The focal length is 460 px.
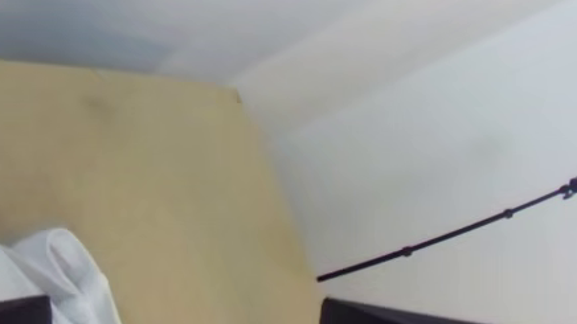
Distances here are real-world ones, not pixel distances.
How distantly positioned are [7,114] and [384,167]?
1.65 metres

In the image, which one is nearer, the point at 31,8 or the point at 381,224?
the point at 31,8

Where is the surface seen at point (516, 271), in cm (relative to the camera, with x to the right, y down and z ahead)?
(94.4, 41.1, 164.7)

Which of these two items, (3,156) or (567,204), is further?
(567,204)

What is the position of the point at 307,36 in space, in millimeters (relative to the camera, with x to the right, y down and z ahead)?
(48, -266, 951)

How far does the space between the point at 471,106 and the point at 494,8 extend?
1.533 ft

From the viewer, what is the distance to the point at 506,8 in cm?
132.7

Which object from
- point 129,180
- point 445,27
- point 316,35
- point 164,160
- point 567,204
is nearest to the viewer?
point 129,180

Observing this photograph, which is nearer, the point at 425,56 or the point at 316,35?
the point at 316,35

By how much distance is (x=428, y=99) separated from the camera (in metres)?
1.73

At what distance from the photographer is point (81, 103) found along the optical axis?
0.36 meters

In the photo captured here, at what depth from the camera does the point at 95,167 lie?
1.158 ft

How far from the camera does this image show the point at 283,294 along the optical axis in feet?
1.80

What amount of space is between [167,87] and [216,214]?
0.506ft

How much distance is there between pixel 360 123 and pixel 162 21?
1313mm

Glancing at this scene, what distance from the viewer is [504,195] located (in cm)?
165.0

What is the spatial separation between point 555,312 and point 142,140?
6.030 ft

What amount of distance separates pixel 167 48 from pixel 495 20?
4.027ft

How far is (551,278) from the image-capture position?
5.228 ft

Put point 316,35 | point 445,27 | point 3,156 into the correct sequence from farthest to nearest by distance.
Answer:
1. point 445,27
2. point 316,35
3. point 3,156

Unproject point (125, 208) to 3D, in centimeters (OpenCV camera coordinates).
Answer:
(-13.6, 3.9, 36.4)

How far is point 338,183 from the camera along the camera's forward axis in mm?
1906

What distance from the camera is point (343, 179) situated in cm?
189.6
